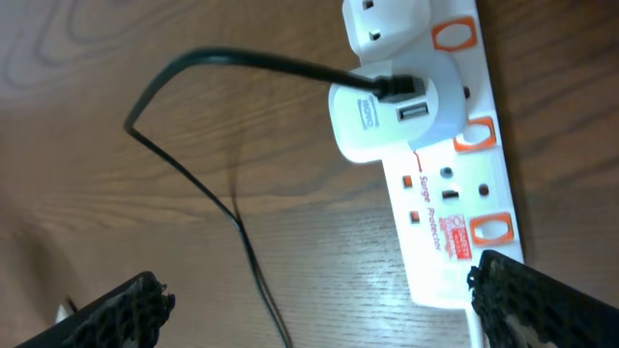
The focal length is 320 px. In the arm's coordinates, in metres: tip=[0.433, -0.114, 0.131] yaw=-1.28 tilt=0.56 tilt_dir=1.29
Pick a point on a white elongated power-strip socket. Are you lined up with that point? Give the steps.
White elongated power-strip socket: pixel (448, 180)
Spot straight below the gripper: (394, 204)
Offset right in the image ≈ 0.031 m
Offset up in the image ≈ 0.019 m
Image right, in the arm's axes = (cos(yaw), sin(yaw)) = (cos(-1.28), sin(-1.28)) = (0.287, -0.958)
Image up, in the arm's axes = (-sin(yaw), cos(yaw)) = (0.958, 0.287)
Move = offset right × image right + offset up × image up = 0.031 × (0.287, -0.958) + 0.019 × (0.958, 0.287) = (0.027, -0.024) m
New position = tip + move = (0.433, -0.114) + (0.027, -0.024) = (0.460, -0.138) m
Length of the move = √(0.027² + (-0.024)²) = 0.036 m
Lined up (within 0.02 m)? 0.036 ≥ 0.02, so no
